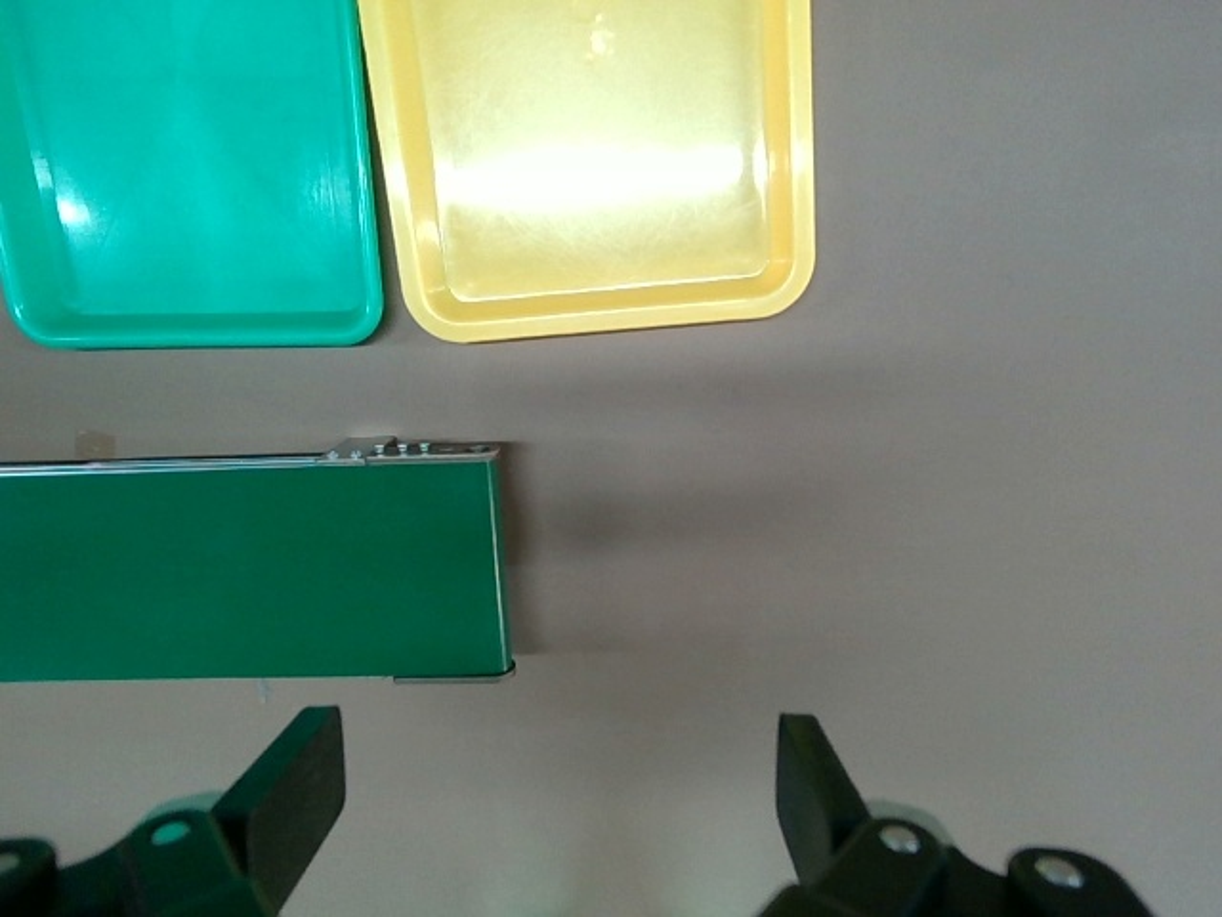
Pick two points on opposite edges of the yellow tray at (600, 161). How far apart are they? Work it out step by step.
Physical size ~ 26.7 cm
Edge pixels: (385, 171), (813, 164)
Size in the image = sqrt((813 - 385)**2 + (171 - 164)**2) = 428 px
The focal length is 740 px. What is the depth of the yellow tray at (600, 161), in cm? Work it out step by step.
Depth = focal length * physical size / size in the image = 740 * 26.7 / 428 = 46.2 cm
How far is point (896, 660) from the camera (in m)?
0.563
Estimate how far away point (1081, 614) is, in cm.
55.1
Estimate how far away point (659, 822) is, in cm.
60.7
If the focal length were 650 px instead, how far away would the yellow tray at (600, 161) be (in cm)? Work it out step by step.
Depth = focal length * physical size / size in the image = 650 * 26.7 / 428 = 40.5 cm
